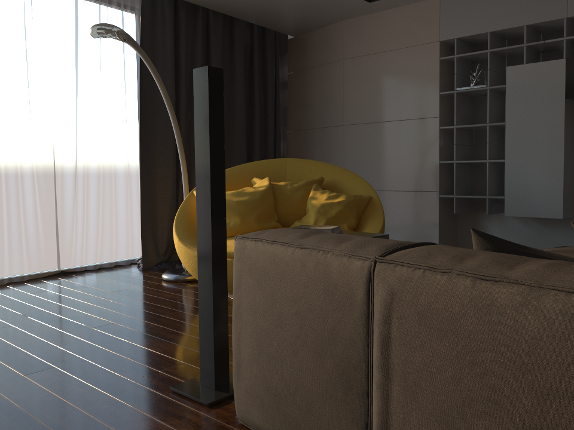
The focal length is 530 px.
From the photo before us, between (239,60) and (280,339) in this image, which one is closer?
(280,339)

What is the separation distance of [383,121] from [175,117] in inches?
82.2

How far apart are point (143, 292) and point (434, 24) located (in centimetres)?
344

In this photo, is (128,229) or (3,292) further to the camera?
(128,229)

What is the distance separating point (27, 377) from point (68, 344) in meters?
0.44

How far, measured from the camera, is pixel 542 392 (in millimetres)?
868

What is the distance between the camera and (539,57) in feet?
14.4

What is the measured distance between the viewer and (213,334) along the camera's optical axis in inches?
82.4

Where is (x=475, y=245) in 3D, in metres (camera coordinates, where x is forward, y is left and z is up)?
(1.33, -0.49, -0.08)

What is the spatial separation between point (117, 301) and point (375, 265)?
2901mm

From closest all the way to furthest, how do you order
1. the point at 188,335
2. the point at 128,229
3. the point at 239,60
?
the point at 188,335, the point at 128,229, the point at 239,60

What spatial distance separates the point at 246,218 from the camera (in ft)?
12.4

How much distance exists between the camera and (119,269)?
509 cm

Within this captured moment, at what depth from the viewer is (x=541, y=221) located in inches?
178

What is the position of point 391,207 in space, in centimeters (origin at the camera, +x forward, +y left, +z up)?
(522, -105, 7)

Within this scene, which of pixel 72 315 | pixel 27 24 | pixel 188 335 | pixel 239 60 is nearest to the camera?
pixel 188 335

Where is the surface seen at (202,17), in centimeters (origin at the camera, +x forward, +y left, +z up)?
(548, 85, 202)

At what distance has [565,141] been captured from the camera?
4.01 meters

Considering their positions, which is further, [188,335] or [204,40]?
[204,40]

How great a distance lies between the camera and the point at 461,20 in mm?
4553

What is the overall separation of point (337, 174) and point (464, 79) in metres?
1.63

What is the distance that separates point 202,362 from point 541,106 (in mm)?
3432

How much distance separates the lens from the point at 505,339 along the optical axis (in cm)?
93
